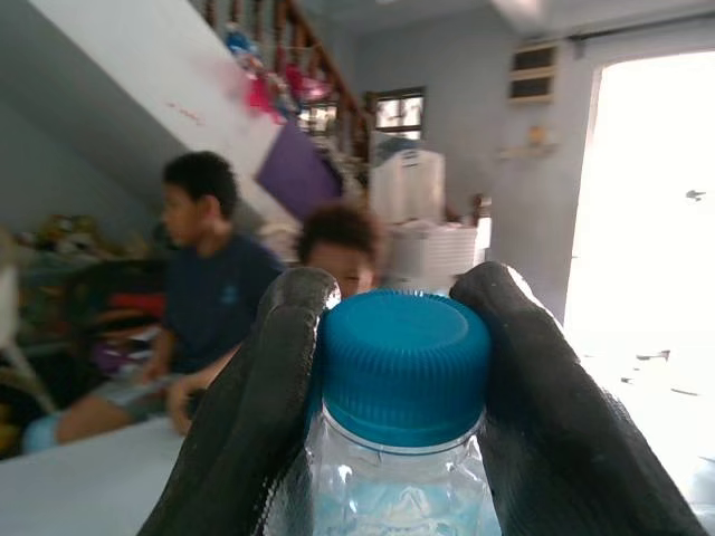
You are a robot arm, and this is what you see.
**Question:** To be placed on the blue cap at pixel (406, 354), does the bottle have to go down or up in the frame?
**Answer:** up

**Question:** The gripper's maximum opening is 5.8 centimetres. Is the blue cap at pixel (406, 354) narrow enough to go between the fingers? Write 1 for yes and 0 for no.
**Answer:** 1

